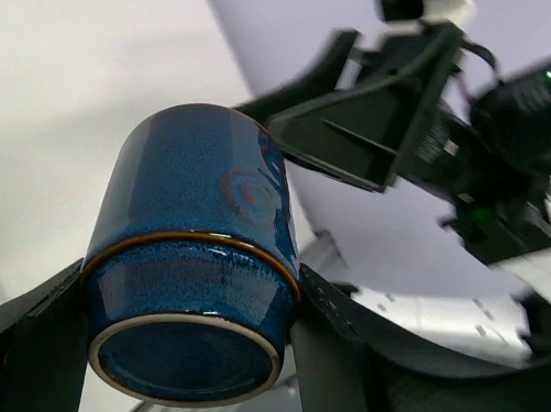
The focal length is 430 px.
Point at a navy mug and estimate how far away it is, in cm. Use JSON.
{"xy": [189, 273], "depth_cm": 10.0}
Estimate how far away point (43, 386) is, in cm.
9.6
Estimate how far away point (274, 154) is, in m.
0.145
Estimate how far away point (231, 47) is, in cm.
86.0
